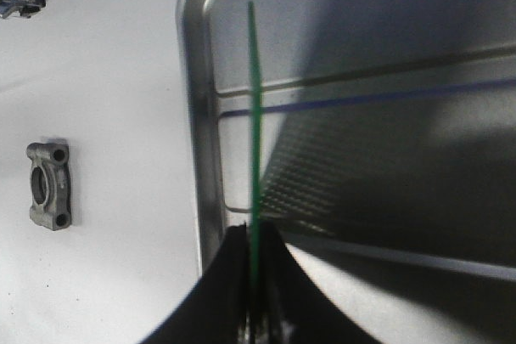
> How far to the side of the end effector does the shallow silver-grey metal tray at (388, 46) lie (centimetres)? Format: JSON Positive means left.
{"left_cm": -3.6}
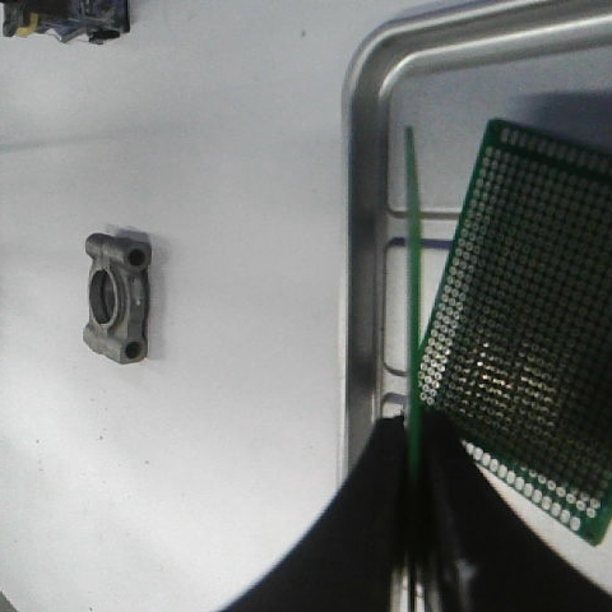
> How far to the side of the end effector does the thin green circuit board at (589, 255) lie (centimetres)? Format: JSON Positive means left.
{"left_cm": -3.7}
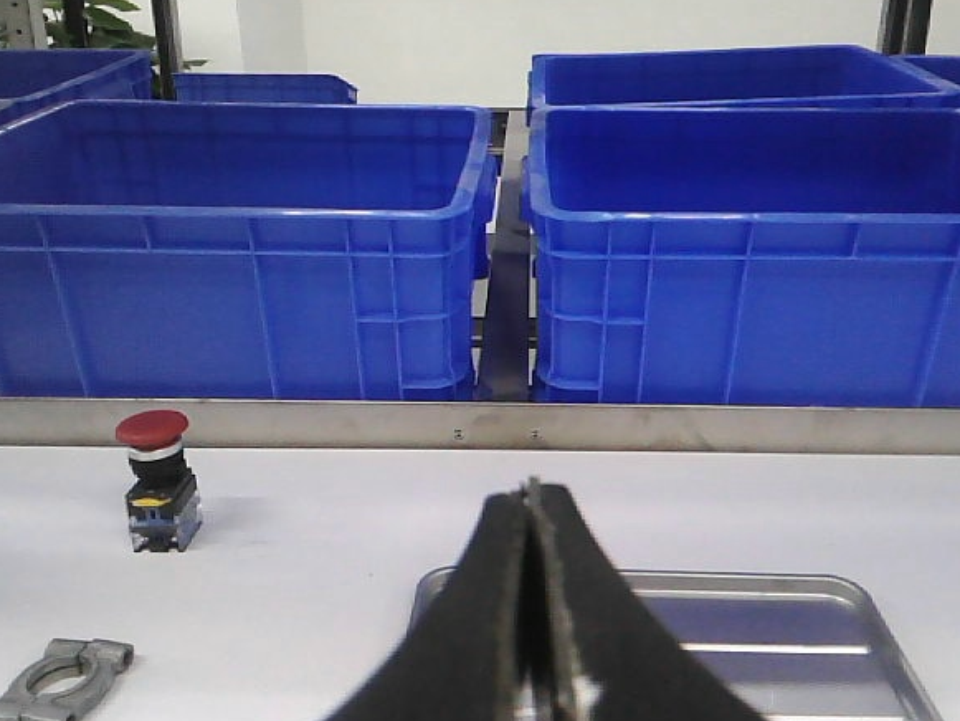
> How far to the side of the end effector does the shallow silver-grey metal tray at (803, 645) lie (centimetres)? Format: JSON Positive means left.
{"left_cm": -13.5}
